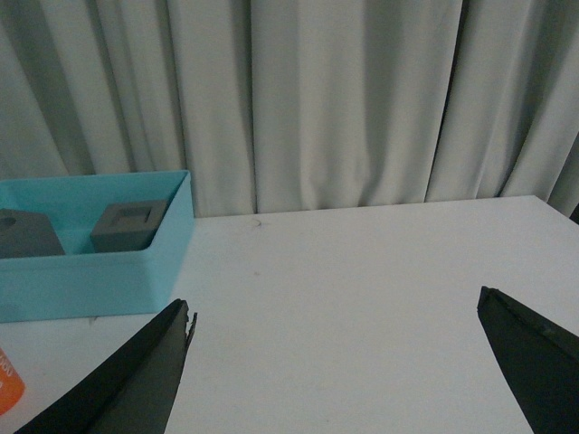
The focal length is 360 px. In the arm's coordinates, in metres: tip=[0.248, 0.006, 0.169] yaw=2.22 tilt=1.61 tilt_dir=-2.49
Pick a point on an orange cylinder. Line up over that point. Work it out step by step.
Orange cylinder: pixel (14, 386)
Where the gripper would land: below the picture
Error right in the picture ≈ -0.289 m
Error up in the picture ≈ 0.159 m
Picture right, in the arm's axes = (cos(yaw), sin(yaw)) = (cos(2.22), sin(2.22)) = (-0.605, 0.797)
Picture up, in the arm's axes = (-sin(yaw), cos(yaw)) = (-0.797, -0.605)
Move = error right × picture right + error up × picture up = -0.289 × (-0.605, 0.797) + 0.159 × (-0.797, -0.605) = (0.048, -0.327) m
New position = tip + move = (0.248, 0.006) + (0.048, -0.327) = (0.296, -0.321) m
Distance to move = √(0.048² + (-0.327)²) = 0.331 m
Lined up before moving (within 0.02 m)? 0.331 ≥ 0.02, so no
